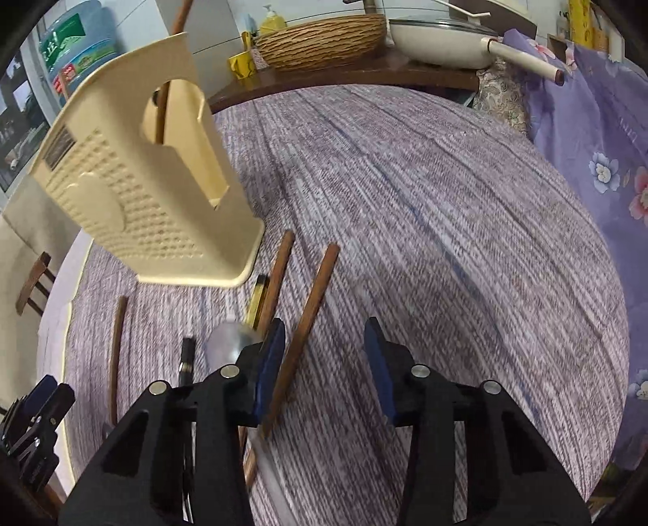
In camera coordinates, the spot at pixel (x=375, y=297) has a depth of 14.0cm.
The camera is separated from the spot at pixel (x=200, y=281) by 16.8cm.
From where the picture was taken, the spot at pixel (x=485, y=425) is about 5.0cm away.
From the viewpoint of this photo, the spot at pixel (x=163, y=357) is 14.2cm away.
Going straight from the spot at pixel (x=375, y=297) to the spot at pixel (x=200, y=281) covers 12.4cm.
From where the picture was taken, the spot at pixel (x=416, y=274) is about 14.3cm away.
